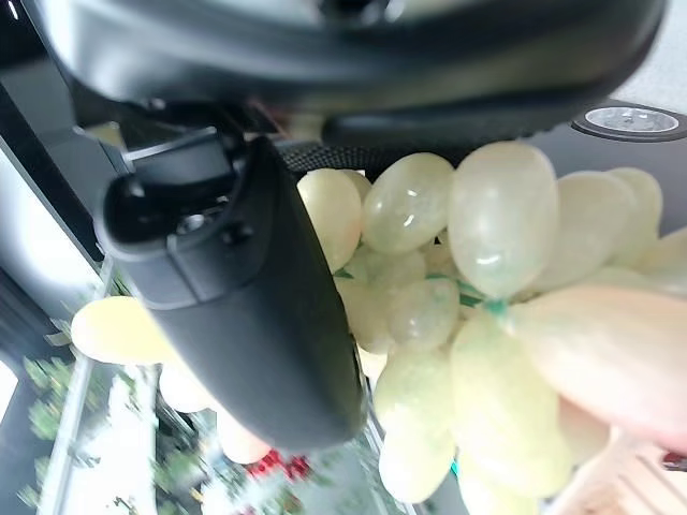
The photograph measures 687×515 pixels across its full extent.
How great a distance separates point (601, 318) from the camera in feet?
0.235

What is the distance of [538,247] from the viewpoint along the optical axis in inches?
3.12

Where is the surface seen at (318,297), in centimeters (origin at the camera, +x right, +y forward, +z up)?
(-0.6, 7.7, -0.7)

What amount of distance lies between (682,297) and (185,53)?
0.102 metres

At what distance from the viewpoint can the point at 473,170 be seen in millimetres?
79

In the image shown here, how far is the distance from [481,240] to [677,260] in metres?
0.044

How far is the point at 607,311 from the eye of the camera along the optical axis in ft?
0.234

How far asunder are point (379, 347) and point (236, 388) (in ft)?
0.152

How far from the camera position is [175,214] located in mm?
62

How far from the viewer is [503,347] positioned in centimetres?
8.8

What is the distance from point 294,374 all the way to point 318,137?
0.054 m

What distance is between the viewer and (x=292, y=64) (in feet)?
0.161

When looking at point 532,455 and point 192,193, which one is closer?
point 192,193

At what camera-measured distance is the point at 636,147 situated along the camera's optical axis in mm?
460

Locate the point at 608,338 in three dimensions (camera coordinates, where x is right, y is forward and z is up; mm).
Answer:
(57, 69, -15)

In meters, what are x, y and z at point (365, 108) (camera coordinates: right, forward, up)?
(0.004, 0.057, 0.028)

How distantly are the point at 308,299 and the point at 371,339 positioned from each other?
1.45 inches

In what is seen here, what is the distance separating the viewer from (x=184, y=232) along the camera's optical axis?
0.192 ft

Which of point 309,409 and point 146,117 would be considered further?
point 309,409

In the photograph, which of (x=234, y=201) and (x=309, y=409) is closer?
(x=234, y=201)

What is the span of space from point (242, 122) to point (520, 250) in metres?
0.069
